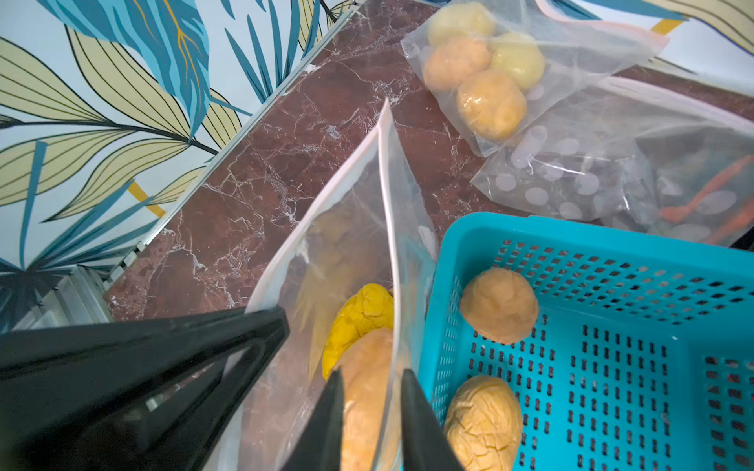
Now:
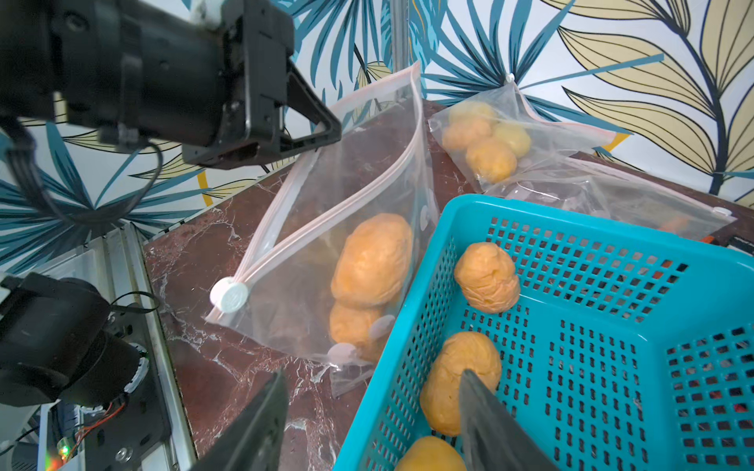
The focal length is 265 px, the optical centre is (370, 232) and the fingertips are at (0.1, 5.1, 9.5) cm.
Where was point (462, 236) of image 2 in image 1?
[466, 261]
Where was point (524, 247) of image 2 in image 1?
[545, 265]
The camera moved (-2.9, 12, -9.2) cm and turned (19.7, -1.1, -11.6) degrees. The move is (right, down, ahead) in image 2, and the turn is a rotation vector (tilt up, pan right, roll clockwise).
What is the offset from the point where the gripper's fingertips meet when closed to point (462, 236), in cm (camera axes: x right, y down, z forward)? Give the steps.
Match in image 1: (466, 261)
Lens distortion: small
Corrected for the turn = (466, 261) rotated by (-19.7, 1.1, 11.6) degrees = (465, 384)
Parallax in y = 384 - 236 = 148 px
Pixels from centre = 384 - 232 = 152 px
Depth = (focal length * move down - pixels from centre * move ahead) / parallax = (265 * 12 - 152 * (-9.2)) / 148 = (3180 - (-1398.4)) / 148 = 4578.4 / 148 = 30.9 cm
Right of the camera = (x - centre x) * depth / focal length = (462 - 370) * 30.9 / 265 = 10.7 cm
Down from the camera = (y - centre y) * depth / focal length = (236 - 232) * 30.9 / 265 = 0.5 cm
From the fingertips = (right, down, depth) - fingertips = (10.7, 0.5, 30.9) - (0.1, 5.1, 9.5) = (10.6, -4.6, 21.4) cm
Between the fingers? no
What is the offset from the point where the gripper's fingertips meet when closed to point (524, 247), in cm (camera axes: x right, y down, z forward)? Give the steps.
Match in image 1: (545, 265)
Lens distortion: small
Corrected for the turn = (545, 265) rotated by (-19.7, 1.1, 11.6) degrees = (556, 410)
Parallax in y = 410 - 247 = 163 px
Pixels from centre = 410 - 232 = 178 px
Depth = (focal length * move down - pixels from centre * move ahead) / parallax = (265 * 12 - 178 * (-9.2)) / 163 = (3180 - (-1637.6)) / 163 = 4817.6 / 163 = 29.6 cm
Right of the camera = (x - centre x) * depth / focal length = (524 - 370) * 29.6 / 265 = 17.2 cm
Down from the camera = (y - centre y) * depth / focal length = (247 - 232) * 29.6 / 265 = 1.7 cm
From the fingertips = (right, down, depth) - fingertips = (17.2, 1.7, 29.6) - (0.1, 5.1, 9.5) = (17.1, -3.4, 20.1) cm
Between the fingers? no
